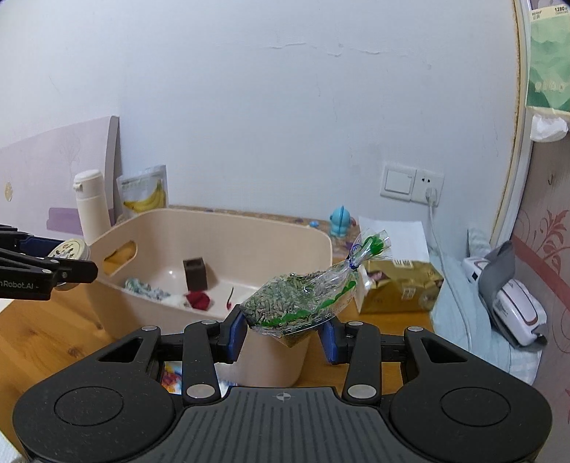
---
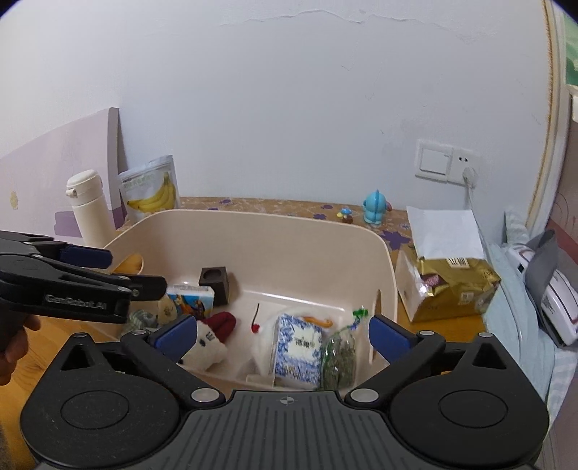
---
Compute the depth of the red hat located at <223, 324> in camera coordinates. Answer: 30.1 cm
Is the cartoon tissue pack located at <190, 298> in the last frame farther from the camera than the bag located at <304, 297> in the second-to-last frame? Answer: yes
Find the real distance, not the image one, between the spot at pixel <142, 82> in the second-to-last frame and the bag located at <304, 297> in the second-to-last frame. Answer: 82.6 cm
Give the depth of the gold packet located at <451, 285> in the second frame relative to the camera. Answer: 28.3 cm
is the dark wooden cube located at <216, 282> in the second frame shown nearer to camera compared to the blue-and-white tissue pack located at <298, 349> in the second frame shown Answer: no
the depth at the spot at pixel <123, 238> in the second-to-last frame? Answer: 35.9 cm
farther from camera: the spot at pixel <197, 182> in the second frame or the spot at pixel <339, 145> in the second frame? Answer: the spot at pixel <197, 182> in the second frame
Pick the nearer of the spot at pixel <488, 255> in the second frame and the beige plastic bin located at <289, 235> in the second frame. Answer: the beige plastic bin located at <289, 235> in the second frame
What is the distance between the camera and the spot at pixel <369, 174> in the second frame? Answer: 58.9 cm
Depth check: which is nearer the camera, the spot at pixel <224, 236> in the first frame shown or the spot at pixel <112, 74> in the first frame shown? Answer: the spot at pixel <224, 236> in the first frame shown
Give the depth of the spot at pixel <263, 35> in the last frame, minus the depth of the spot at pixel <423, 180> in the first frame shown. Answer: -20.3 cm
